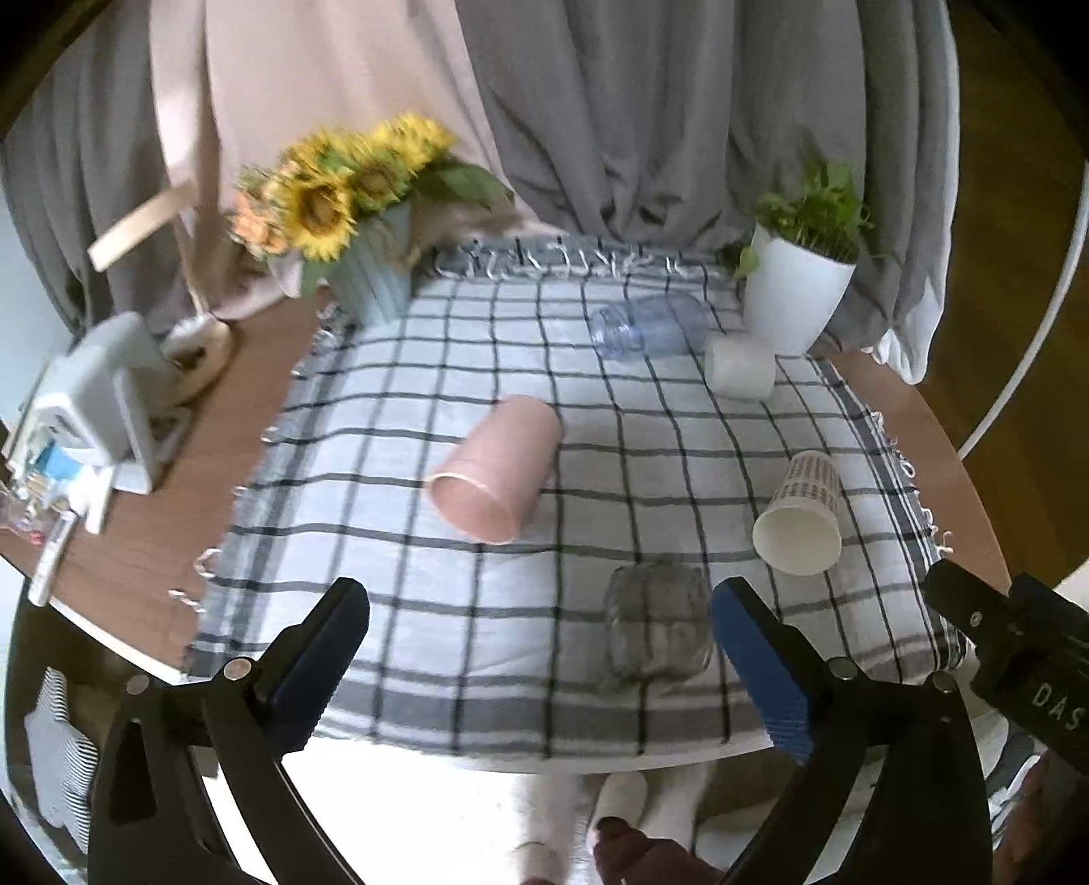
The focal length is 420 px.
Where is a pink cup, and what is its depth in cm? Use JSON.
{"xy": [494, 470], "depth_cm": 27.8}
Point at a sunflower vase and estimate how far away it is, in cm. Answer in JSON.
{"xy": [371, 280], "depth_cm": 45.6}
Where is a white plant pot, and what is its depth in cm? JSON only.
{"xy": [793, 293], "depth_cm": 40.5}
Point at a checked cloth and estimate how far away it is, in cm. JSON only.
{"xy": [409, 634], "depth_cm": 27.1}
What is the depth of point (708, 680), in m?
0.25
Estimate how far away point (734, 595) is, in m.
0.10
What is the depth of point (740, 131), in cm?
41.1
